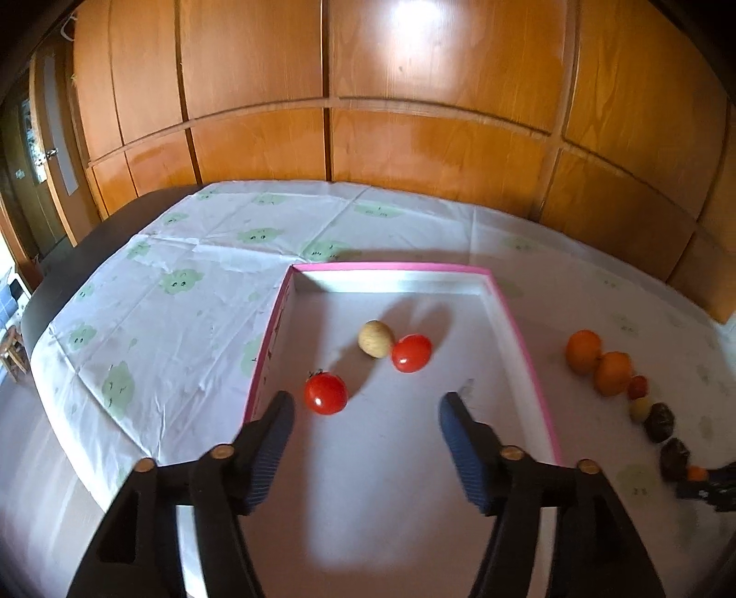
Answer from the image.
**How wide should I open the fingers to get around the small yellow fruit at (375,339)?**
2.7 cm

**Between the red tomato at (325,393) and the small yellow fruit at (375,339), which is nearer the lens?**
the red tomato

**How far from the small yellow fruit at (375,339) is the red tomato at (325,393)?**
5.4 cm

